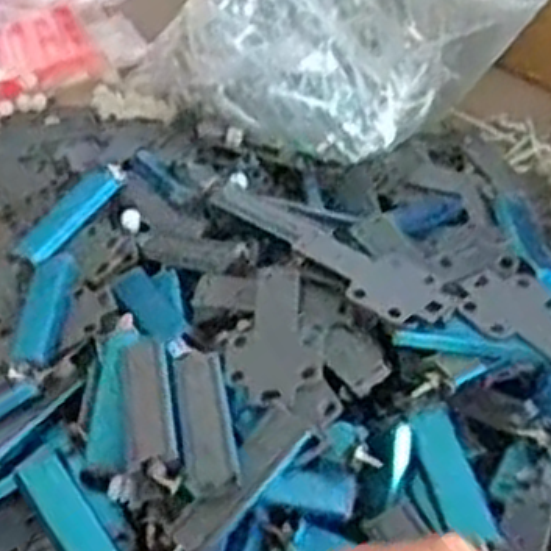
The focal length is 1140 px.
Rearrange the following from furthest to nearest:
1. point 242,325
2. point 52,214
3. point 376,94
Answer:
1. point 376,94
2. point 52,214
3. point 242,325

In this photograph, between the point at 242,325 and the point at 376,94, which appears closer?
the point at 242,325

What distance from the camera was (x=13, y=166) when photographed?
725mm

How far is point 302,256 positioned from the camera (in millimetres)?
538

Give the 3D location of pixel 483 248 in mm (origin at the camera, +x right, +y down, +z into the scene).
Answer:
(103, -13, 569)

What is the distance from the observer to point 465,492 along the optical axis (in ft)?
1.565

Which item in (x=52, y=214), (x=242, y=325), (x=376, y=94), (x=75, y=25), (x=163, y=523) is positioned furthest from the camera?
(x=75, y=25)

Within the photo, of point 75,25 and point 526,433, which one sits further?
point 75,25

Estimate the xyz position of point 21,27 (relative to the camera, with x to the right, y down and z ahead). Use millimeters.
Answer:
(-185, -180, 824)

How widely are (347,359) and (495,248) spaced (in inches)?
4.26

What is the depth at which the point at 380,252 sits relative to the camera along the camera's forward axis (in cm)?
55.4

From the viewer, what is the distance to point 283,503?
0.480 meters

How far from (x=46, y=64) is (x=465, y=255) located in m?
0.376

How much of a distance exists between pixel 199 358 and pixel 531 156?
0.313 m

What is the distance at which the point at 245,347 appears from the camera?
513 millimetres

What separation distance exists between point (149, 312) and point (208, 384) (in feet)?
0.258

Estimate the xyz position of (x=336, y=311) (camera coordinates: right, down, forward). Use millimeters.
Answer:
(28, 17, 527)

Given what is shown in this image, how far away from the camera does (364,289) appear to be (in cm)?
52.0

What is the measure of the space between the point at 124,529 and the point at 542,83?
1.485 ft

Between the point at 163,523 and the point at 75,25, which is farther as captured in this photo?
the point at 75,25

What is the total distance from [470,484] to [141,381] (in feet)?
0.492

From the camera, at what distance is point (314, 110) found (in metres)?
0.704

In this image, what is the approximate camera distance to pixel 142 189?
0.648m
